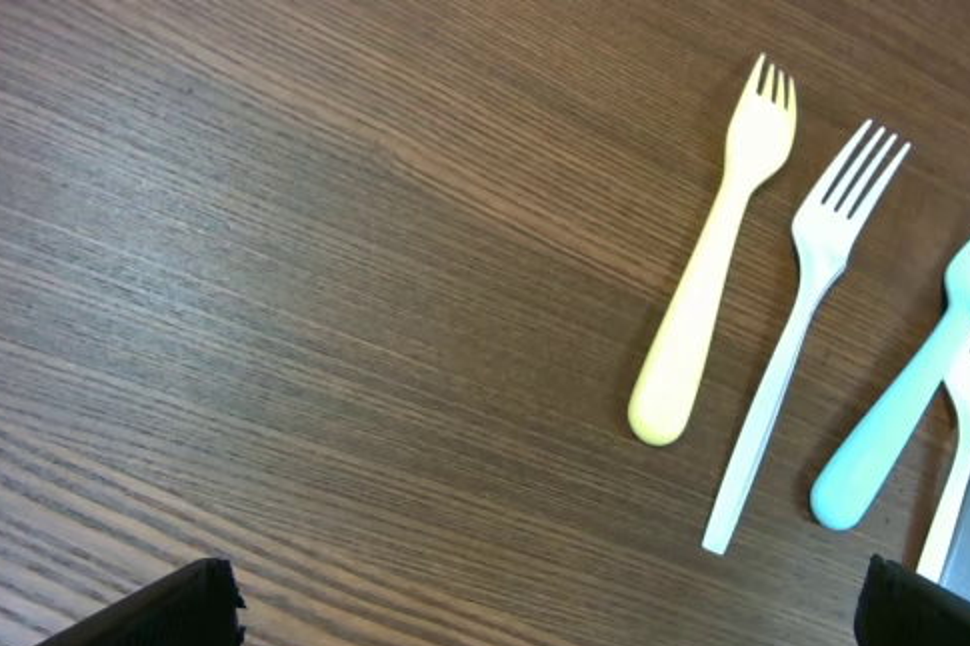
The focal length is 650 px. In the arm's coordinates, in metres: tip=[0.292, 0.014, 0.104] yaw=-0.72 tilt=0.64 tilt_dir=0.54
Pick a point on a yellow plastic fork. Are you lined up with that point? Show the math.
Yellow plastic fork: at (761, 131)
Where the gripper would land if it went straight down: (464, 518)
Gap right in the image ~ 0.107 m
Gap up in the image ~ 0.143 m
Image right, in the arm's axes = (cos(yaw), sin(yaw)) = (cos(-0.72), sin(-0.72)) = (0.752, -0.659)
Image up, in the arm's axes = (-sin(yaw), cos(yaw)) = (0.659, 0.752)
Move = gap right * image right + gap up * image up = 0.107 * (0.752, -0.659) + 0.143 * (0.659, 0.752) = (0.175, 0.037) m
New position = tip + move = (0.292, 0.014) + (0.175, 0.037) = (0.467, 0.051) m
Length of the move = sqrt(0.175**2 + 0.037**2) = 0.179 m
Lined up (within 0.02 m)? 0.179 >= 0.02, so no
